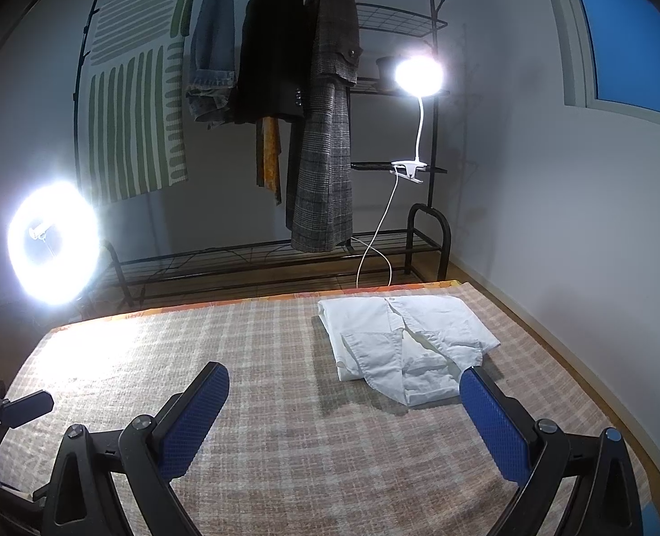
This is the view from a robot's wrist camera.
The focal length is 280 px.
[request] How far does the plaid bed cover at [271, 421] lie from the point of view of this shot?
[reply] Approx. 30.0 centimeters
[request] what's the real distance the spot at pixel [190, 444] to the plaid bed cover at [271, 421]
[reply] Approx. 26.9 centimeters
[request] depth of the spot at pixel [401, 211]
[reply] Approx. 159.4 centimeters
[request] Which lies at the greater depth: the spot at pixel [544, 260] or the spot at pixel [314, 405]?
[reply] The spot at pixel [544, 260]
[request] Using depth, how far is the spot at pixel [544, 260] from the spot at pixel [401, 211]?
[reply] Approx. 87.0 centimeters
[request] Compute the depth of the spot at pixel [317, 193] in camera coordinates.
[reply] Approx. 71.8 centimeters
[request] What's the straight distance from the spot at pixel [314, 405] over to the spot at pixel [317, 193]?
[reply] Approx. 53.7 centimeters
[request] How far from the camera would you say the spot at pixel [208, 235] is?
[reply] Approx. 129.9 centimeters
